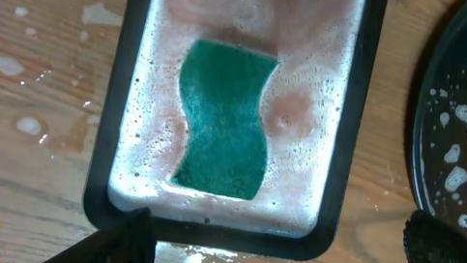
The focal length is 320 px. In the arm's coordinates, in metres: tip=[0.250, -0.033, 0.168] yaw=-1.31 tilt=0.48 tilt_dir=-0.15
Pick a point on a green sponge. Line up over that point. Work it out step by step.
Green sponge: pixel (226, 119)
Spot straight below the gripper: (237, 149)
Offset right in the picture ≈ -0.009 m
Offset up in the picture ≈ 0.025 m
Picture right, in the arm's axes = (cos(yaw), sin(yaw)) = (cos(-1.31), sin(-1.31)) = (0.258, -0.966)
Picture up, in the arm's axes = (-sin(yaw), cos(yaw)) = (0.966, 0.258)
Move = offset right × picture right + offset up × picture up = -0.009 × (0.258, -0.966) + 0.025 × (0.966, 0.258) = (0.022, 0.015) m
Target = tip + move = (0.250, -0.033) + (0.022, 0.015) = (0.272, -0.018) m
Distance to move = √(0.022² + 0.015²) = 0.027 m
Lined up before the move (within 0.02 m)? 0.027 ≥ 0.02, so no
